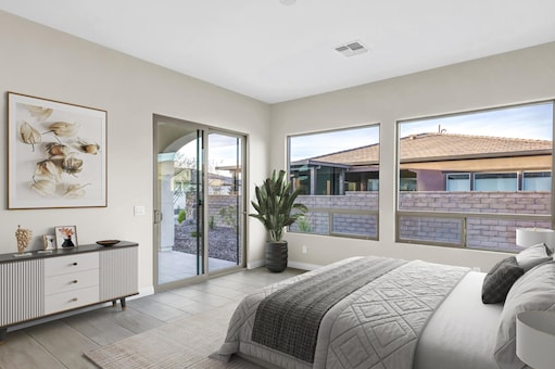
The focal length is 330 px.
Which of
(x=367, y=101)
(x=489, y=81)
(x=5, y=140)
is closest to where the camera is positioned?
(x=5, y=140)

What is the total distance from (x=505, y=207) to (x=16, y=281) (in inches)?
196

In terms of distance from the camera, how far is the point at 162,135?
4.49 metres

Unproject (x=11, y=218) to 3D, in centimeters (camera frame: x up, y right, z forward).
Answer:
(-32, -241, 319)

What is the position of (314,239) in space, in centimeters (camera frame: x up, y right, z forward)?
(-91, 62, 545)

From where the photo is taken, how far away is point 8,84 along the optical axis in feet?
10.5

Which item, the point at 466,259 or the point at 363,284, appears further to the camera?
the point at 466,259

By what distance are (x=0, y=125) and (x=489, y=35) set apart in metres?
4.72

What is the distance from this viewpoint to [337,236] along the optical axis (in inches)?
207

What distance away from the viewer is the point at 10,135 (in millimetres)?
3178

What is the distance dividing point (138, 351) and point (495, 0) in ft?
13.4

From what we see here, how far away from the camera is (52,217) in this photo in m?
3.44

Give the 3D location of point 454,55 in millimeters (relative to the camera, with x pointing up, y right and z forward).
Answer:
(1496, 2068, 3825)

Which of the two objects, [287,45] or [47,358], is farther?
[287,45]

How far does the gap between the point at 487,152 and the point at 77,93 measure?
471cm

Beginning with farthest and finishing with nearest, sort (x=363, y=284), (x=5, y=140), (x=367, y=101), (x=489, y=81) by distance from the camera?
(x=367, y=101) → (x=489, y=81) → (x=5, y=140) → (x=363, y=284)

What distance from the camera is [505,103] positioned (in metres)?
3.73

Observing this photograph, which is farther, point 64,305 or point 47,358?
point 64,305

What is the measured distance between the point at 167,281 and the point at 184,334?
157cm

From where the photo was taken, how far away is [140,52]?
13.1 ft

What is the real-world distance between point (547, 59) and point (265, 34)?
119 inches

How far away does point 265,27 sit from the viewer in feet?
10.9

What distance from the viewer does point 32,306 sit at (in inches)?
118
